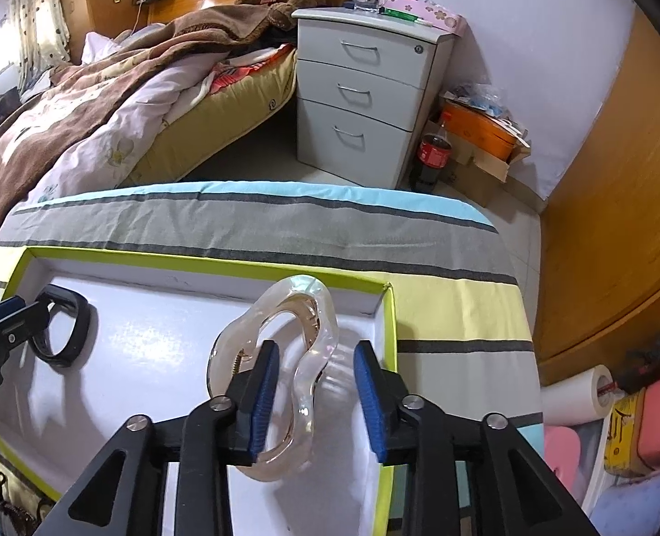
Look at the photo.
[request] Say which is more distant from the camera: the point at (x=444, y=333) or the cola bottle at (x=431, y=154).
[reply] cola bottle at (x=431, y=154)
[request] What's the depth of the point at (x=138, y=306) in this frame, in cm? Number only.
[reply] 14.5
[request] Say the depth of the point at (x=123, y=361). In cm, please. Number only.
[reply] 12.6
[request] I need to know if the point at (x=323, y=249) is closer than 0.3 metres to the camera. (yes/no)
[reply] Yes
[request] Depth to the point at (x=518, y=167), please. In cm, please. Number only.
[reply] 95.9
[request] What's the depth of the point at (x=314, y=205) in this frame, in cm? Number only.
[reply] 20.0
